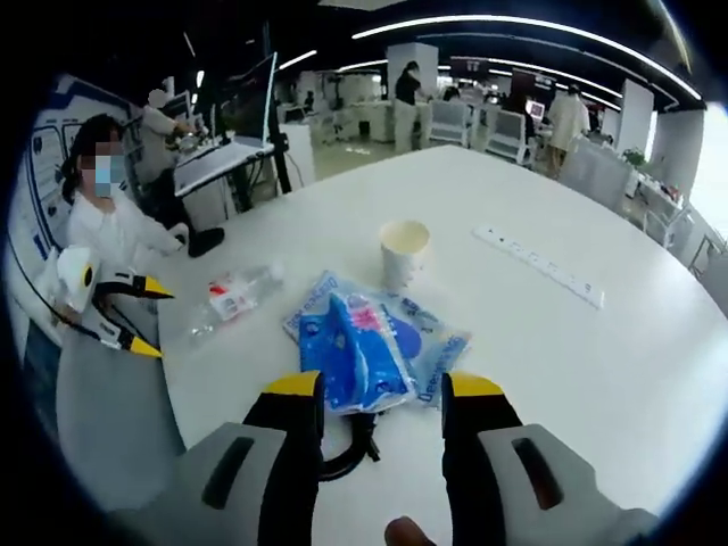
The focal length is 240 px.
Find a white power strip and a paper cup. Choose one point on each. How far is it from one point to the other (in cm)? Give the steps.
White power strip: pixel (486, 233), depth: about 43.5 cm
Paper cup: pixel (403, 239), depth: about 30.5 cm
Difference in the image plane: about 18.3 cm
Depth difference = 43.5 - 30.5 = 13.0 cm
Total distance = sqrt(difference in the image plane^2 + depth difference^2) = sqrt(18.3^2 + 13.0^2) = 22.4 cm
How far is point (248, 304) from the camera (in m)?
0.301
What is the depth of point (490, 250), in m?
0.396
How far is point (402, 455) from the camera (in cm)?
17.6
